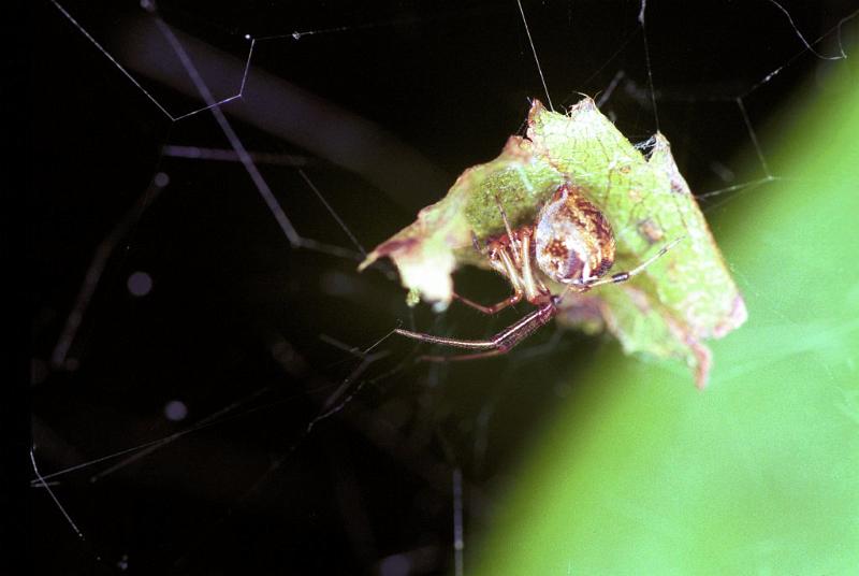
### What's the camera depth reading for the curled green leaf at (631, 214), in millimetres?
25 millimeters

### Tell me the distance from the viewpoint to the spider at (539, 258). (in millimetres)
24 millimeters

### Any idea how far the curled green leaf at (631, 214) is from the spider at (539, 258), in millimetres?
4 millimeters

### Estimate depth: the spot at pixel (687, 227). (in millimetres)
26 millimeters

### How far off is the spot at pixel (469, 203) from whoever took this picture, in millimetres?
23 millimeters

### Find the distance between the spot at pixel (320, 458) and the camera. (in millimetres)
34 millimeters

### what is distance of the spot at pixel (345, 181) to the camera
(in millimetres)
27 millimeters

